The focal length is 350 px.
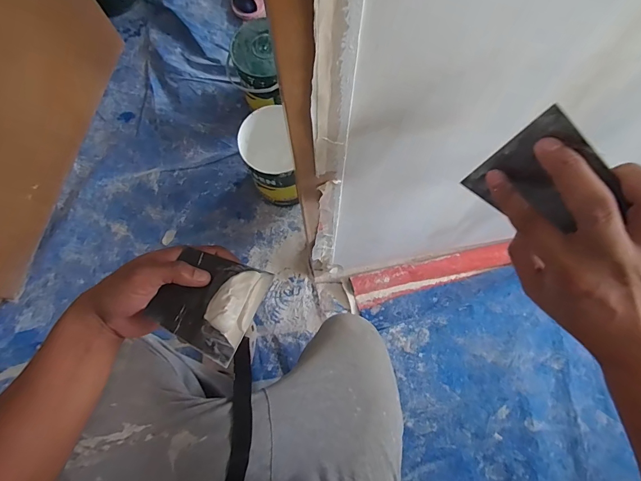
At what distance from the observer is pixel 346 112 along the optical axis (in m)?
0.250

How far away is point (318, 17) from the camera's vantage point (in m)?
0.166

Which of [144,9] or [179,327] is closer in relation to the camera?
[179,327]

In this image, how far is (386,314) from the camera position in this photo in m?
0.869

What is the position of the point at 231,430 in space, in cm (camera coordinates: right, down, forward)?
(-11.5, 24.3, 45.5)

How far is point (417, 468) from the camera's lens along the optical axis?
79.7cm

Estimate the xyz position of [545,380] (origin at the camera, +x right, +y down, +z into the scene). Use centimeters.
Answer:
(53.3, 33.2, 84.1)

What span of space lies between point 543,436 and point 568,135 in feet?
2.797

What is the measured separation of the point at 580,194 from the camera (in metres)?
0.211

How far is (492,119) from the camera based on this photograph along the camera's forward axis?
29.0cm

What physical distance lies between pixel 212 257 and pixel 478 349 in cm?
74.8

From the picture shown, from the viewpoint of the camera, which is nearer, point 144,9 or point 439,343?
point 439,343

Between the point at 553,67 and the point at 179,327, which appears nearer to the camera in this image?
the point at 553,67

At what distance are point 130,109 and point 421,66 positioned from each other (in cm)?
107.2

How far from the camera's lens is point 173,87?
1.031 meters

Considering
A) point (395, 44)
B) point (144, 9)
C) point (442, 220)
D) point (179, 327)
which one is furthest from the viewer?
point (144, 9)

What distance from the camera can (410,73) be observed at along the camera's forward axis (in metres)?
0.227

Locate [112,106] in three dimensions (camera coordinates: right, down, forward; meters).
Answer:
(-0.617, -0.397, 1.050)

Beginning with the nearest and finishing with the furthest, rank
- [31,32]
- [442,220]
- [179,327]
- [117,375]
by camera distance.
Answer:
[179,327] < [117,375] < [442,220] < [31,32]

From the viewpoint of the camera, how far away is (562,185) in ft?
0.715

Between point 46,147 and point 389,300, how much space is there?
3.336ft

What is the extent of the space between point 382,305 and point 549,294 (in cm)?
62.7

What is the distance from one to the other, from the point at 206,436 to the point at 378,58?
1.485 feet
